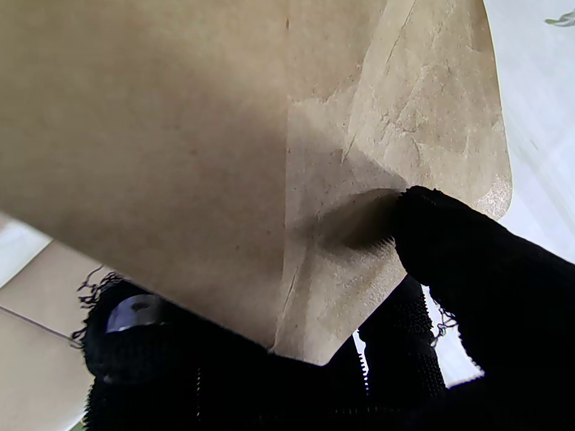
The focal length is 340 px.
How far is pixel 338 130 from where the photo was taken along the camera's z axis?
0.089 metres

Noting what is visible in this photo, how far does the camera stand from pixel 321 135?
0.086 meters

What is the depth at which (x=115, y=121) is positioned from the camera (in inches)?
2.50

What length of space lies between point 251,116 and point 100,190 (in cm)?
3.3

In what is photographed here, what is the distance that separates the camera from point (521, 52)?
0.569 metres

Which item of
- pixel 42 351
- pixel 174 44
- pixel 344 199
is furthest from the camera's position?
pixel 42 351

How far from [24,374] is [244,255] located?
0.578m

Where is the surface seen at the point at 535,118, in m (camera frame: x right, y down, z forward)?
(0.446, -0.174, 0.573)

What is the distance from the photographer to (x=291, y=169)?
0.083 metres

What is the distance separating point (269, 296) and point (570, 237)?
2.375ft

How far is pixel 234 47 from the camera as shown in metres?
0.072

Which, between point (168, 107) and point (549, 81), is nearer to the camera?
point (168, 107)

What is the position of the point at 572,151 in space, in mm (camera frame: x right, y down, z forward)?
(529, -119, 585)

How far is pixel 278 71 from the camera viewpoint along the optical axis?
7.8 cm

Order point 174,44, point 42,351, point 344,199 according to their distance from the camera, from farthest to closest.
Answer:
point 42,351 → point 344,199 → point 174,44

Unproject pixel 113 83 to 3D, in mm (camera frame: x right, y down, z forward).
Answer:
(-30, -23, 62)

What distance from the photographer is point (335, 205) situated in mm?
92

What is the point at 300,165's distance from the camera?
0.276 ft

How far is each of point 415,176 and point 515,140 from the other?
1.941 ft

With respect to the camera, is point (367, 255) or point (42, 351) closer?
point (367, 255)

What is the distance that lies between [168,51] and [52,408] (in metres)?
0.605

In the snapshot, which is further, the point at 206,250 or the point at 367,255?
the point at 367,255

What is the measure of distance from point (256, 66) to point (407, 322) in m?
0.090
